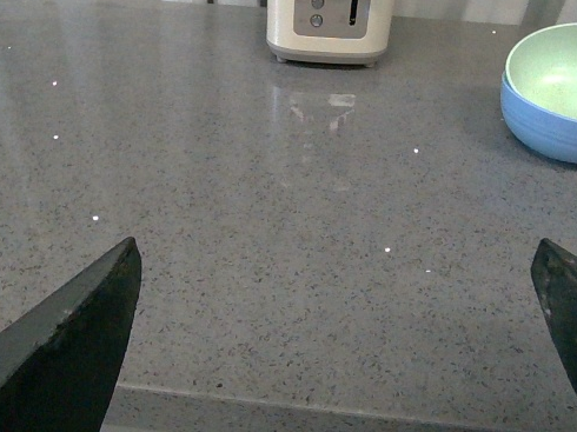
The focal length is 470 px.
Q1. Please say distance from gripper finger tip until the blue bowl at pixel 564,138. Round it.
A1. 36 centimeters

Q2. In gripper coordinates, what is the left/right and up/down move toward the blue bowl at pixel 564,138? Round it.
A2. right 22 centimeters / down 11 centimeters

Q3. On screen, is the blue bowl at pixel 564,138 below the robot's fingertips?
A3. no

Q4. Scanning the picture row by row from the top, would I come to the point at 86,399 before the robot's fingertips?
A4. no

